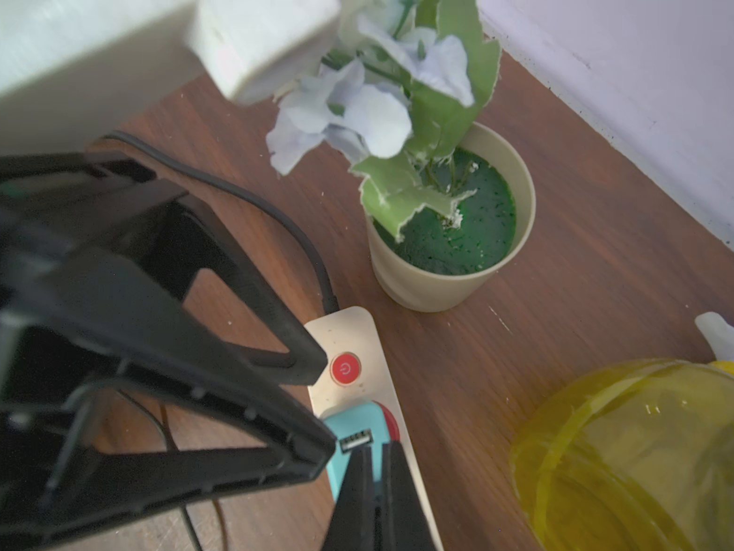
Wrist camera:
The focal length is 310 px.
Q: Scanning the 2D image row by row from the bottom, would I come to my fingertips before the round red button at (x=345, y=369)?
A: Yes
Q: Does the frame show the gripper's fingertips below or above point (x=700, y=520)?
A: Above
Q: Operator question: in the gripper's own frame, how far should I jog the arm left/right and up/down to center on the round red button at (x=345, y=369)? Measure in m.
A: 0.011 metres left; 0.033 metres down
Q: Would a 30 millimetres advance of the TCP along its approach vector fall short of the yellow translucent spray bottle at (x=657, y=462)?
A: No
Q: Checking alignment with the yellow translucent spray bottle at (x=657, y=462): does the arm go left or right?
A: Right
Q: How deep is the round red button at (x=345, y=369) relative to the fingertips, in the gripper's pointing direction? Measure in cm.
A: Approx. 7.7 centimetres
